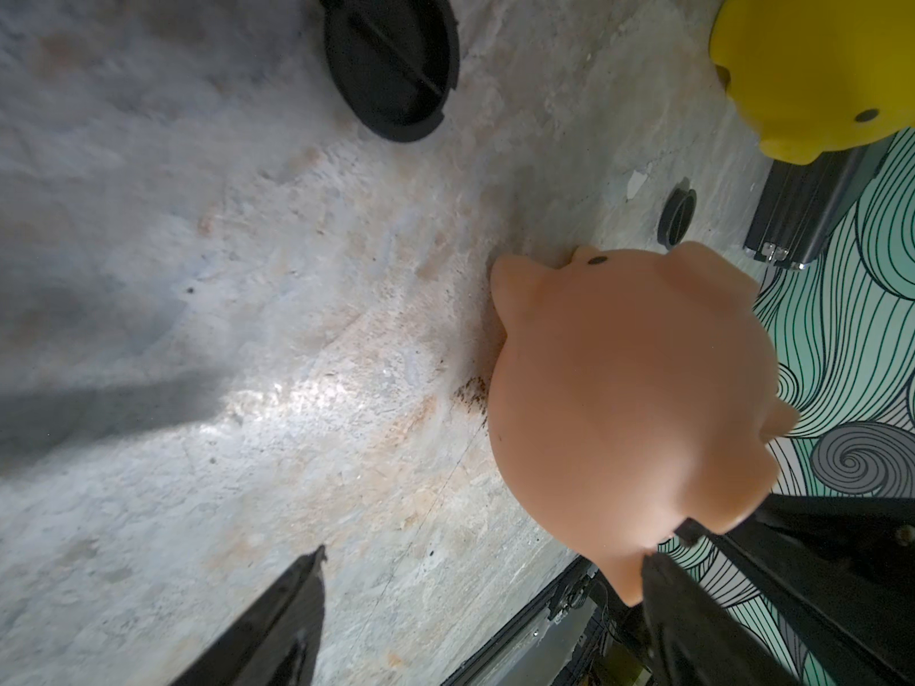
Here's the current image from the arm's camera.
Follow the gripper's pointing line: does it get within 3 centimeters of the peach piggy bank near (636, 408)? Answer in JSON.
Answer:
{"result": false}
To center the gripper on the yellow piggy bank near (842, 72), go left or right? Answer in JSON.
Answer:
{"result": "right"}
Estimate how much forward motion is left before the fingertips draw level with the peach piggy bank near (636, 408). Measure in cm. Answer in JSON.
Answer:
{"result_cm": 3.5}
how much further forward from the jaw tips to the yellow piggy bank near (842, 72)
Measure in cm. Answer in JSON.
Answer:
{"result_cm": 13.9}
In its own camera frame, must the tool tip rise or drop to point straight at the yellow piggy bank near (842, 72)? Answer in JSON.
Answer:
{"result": "up"}
